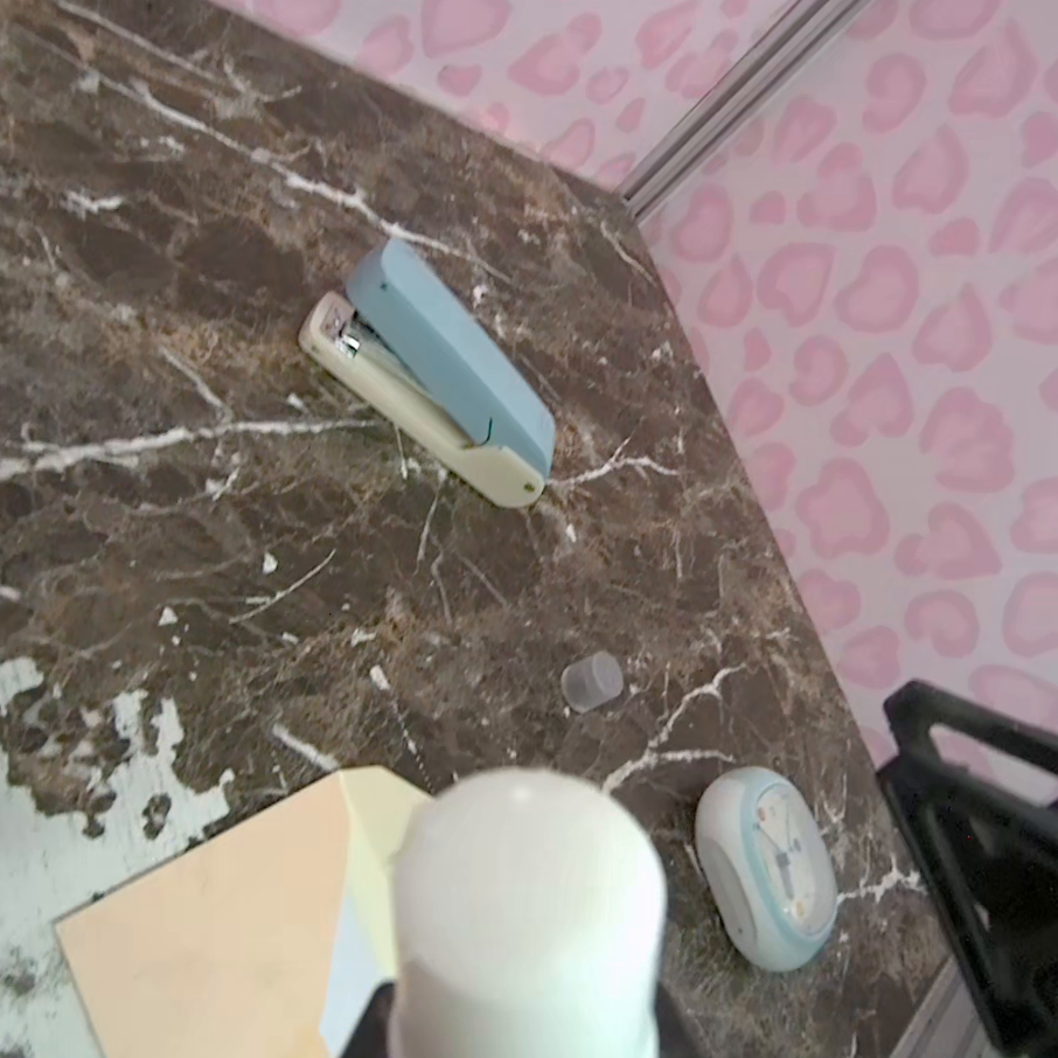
> Tell me the width of the blue-and-cream stapler @ column 392, row 336 in the real world. A rough figure will do.
66 millimetres.
> Work out how far the blue-and-cream stapler @ column 392, row 336 is from the camera's viewpoint. A rough figure will do.
395 millimetres.
> For this image, determine the depth of the white printed glue stick @ column 533, row 891. A rough figure will do.
64 millimetres.
> how long is the blue-and-cream stapler @ column 392, row 336 actually, not in the image
A rough figure will do.
141 millimetres.
